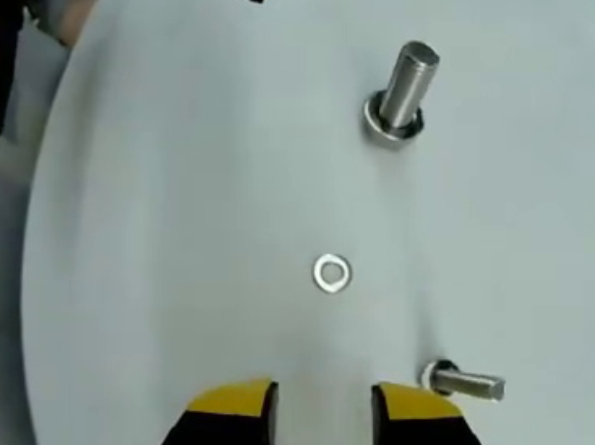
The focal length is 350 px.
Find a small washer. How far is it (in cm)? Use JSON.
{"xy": [333, 272], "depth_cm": 17.1}
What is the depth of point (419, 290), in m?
0.170
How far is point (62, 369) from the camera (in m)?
0.145
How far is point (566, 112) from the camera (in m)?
0.219
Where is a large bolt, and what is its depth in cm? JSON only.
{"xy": [404, 89], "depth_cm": 15.1}
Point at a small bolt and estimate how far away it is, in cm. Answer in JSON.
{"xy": [462, 384], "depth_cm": 12.2}
